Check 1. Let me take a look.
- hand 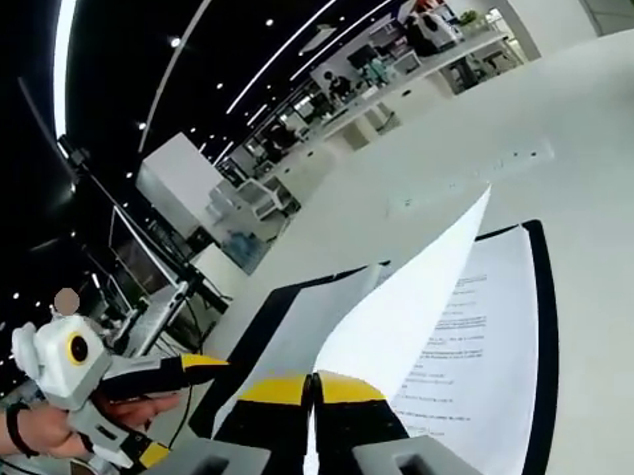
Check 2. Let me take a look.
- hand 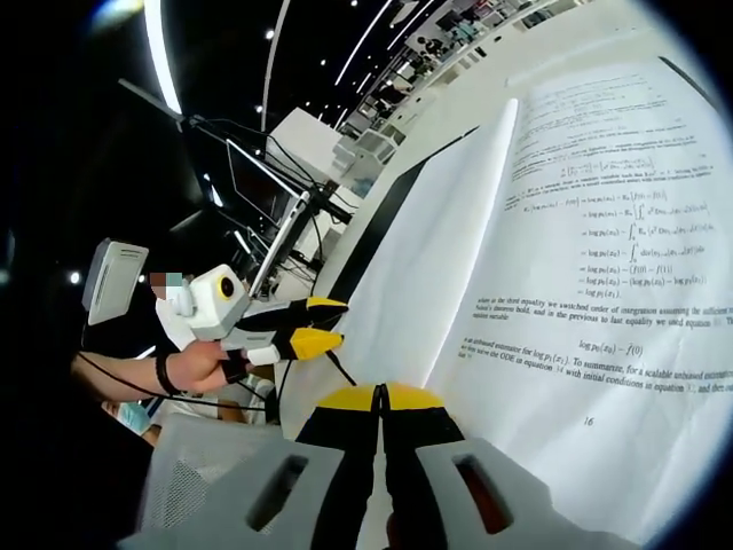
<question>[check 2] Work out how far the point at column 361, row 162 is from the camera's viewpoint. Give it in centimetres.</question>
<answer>344cm</answer>
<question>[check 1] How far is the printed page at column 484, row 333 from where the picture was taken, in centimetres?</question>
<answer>18cm</answer>
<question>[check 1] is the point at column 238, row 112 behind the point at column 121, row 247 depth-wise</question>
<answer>Yep</answer>
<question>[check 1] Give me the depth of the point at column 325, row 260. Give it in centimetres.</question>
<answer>51cm</answer>
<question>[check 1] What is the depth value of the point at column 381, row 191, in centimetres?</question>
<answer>58cm</answer>
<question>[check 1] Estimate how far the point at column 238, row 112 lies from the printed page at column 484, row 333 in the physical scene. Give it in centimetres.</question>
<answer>612cm</answer>
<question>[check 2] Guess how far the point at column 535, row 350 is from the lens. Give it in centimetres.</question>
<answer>7cm</answer>
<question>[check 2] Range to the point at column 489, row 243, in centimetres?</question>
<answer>12cm</answer>
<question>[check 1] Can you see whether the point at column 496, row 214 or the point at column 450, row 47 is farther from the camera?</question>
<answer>The point at column 450, row 47</answer>
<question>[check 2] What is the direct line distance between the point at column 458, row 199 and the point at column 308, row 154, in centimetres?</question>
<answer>453cm</answer>
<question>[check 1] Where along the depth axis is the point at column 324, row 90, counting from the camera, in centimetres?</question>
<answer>514cm</answer>
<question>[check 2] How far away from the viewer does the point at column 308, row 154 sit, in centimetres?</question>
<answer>389cm</answer>
